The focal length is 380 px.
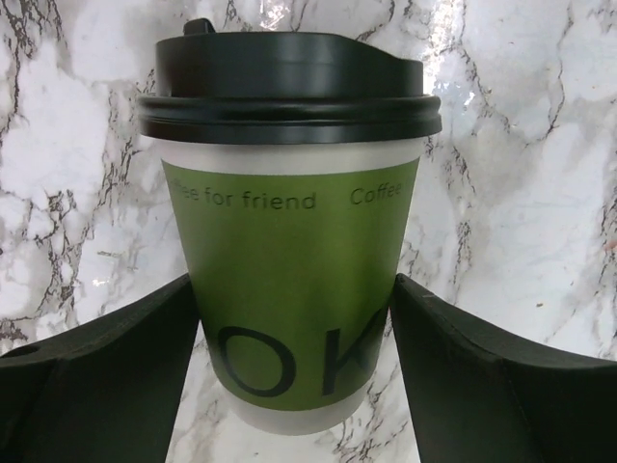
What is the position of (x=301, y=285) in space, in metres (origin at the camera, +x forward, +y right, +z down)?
(0.099, -0.003, 0.013)

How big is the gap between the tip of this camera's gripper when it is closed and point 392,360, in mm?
82

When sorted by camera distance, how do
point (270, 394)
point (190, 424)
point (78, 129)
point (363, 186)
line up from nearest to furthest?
point (363, 186), point (270, 394), point (78, 129), point (190, 424)

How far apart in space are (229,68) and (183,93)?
0.015m

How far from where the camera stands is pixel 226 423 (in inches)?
7.77

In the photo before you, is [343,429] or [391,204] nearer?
[391,204]

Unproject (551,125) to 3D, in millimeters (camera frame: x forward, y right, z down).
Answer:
(173, 112, -51)

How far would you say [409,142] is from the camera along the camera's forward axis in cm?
9.7

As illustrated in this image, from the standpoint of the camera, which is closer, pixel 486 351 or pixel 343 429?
pixel 486 351

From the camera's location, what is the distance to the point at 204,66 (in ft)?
0.268

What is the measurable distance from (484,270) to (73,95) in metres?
0.203

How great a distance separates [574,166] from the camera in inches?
7.05

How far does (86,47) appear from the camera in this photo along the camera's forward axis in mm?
151

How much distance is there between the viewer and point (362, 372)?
5.02 inches

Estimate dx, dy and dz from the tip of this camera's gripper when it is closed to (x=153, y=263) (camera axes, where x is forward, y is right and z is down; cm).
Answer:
(2.5, -6.6, -0.6)

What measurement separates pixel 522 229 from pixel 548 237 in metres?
0.015

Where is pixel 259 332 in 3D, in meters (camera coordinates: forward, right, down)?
(0.107, -0.015, 0.027)

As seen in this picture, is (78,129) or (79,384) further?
(78,129)

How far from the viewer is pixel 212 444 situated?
200mm

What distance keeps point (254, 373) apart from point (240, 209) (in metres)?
0.056

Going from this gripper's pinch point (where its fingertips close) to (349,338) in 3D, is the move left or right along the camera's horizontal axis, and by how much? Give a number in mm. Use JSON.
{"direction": "right", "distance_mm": 18}

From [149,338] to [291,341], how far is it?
39 mm

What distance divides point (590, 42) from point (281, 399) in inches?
7.78

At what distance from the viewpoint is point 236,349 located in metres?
0.115

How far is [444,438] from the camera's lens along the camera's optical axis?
0.091 m

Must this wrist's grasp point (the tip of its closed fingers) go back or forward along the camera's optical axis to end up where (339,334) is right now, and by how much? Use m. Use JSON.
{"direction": "back", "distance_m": 0.038}

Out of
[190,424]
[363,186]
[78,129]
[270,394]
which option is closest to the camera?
[363,186]
